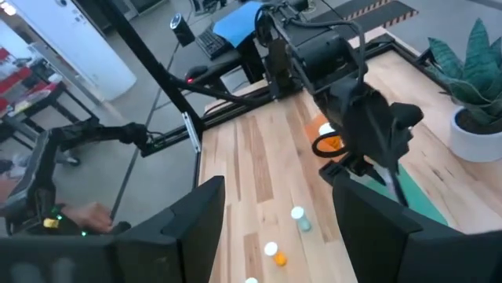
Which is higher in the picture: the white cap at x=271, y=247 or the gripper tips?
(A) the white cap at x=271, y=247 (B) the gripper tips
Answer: (B)
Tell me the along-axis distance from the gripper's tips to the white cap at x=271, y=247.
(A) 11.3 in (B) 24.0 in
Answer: (A)
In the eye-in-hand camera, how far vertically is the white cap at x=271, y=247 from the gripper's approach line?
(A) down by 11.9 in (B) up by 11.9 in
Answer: (A)
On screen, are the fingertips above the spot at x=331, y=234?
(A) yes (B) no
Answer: (A)
